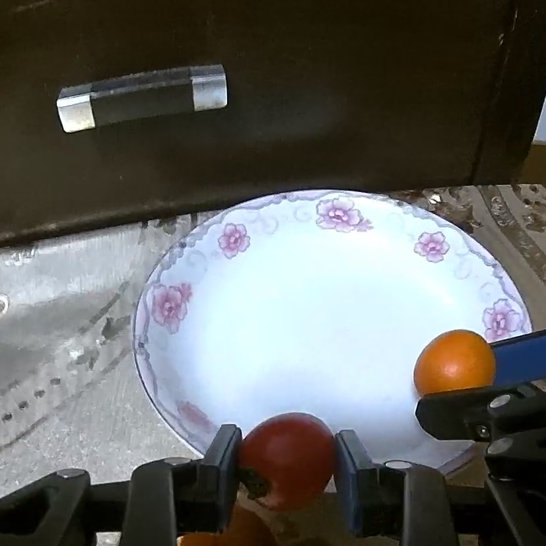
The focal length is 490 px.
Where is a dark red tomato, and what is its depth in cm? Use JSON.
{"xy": [286, 459], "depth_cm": 13.7}
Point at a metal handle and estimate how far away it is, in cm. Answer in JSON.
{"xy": [179, 89], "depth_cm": 22.6}
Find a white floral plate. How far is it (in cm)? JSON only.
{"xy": [311, 300], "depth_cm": 25.4}
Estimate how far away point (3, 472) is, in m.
0.188
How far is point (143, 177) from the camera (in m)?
0.277
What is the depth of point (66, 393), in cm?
22.0
